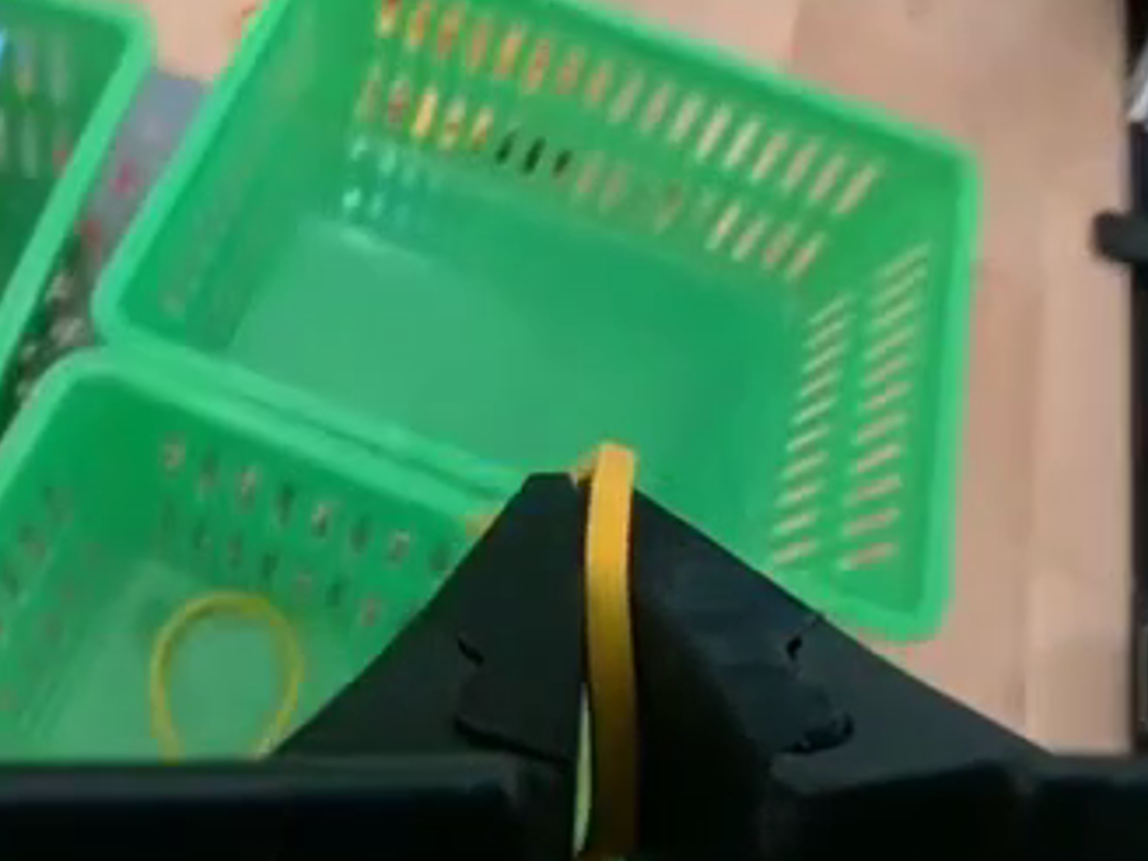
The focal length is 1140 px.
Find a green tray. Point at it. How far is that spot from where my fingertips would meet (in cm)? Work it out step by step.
Where the fingertips would meet: at (579, 514), depth ~ 11.0 cm
Green tray: at (523, 236), depth ~ 28.0 cm
Forward = object depth - fingertip depth = 28.0 - 11.0 = 17.0 cm
Right of the fingertips ~ 0.2 cm
Down from the fingertips ~ -3.9 cm
Total distance = sqrt(forward**2 + right**2 + down**2) = sqrt(17.0**2 + 0.2**2 + (-3.9)**2) = 17.4 cm
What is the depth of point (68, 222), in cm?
19.0
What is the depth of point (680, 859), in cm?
7.3
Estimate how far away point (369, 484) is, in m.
0.178
